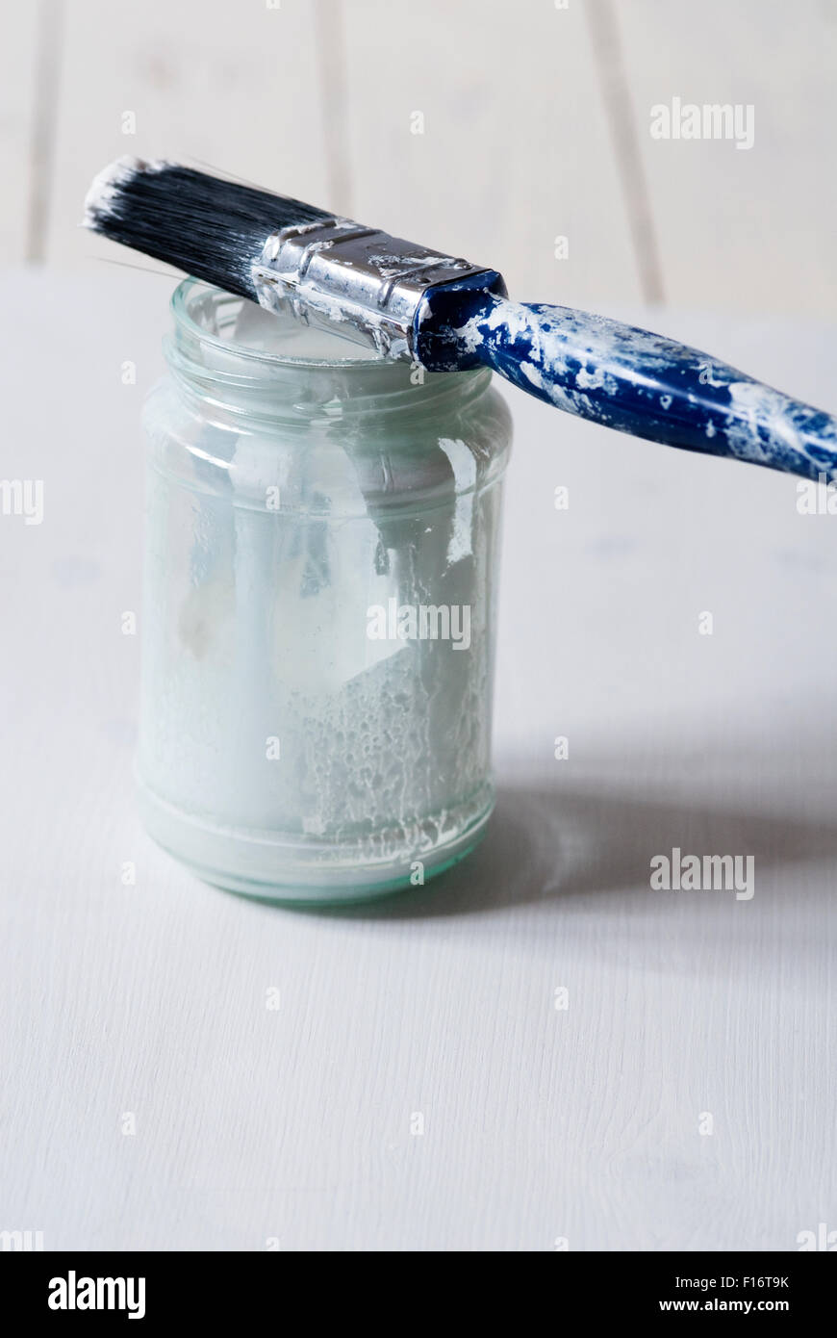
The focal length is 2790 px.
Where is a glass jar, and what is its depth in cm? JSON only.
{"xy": [315, 606], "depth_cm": 55.7}
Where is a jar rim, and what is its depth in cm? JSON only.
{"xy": [291, 373], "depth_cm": 54.3}
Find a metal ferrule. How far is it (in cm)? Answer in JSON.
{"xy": [352, 280], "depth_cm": 53.6}
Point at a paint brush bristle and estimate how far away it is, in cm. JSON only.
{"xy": [191, 219], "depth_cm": 56.8}
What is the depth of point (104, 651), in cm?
67.5
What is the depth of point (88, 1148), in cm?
52.6
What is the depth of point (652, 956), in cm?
57.7
